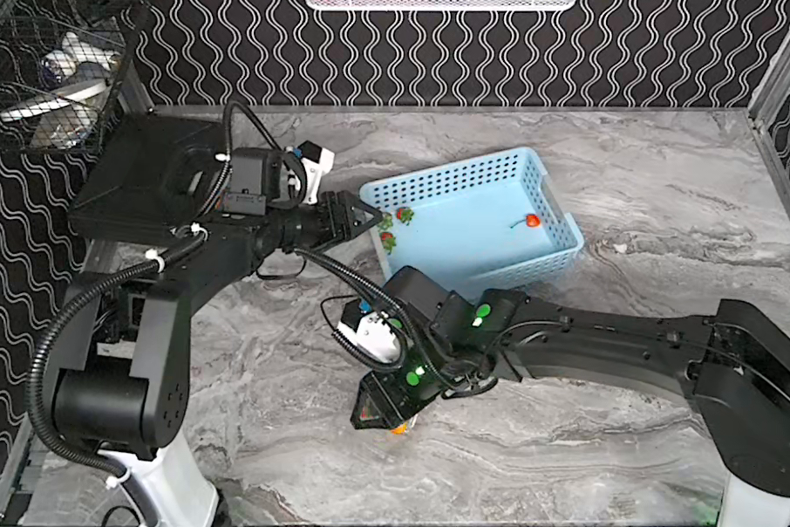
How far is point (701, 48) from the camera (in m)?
1.16
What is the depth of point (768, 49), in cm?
115.6
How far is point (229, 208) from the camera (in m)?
0.77
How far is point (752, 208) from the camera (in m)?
1.09
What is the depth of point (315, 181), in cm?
86.5
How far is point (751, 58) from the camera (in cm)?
117.4
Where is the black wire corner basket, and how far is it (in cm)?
(61, 17), 102.5 cm
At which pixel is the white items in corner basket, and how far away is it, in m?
(78, 73), 0.884 m
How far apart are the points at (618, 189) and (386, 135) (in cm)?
42.0
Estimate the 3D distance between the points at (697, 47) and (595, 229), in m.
0.39
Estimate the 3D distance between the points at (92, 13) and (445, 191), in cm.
59.3
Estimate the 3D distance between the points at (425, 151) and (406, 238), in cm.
19.7
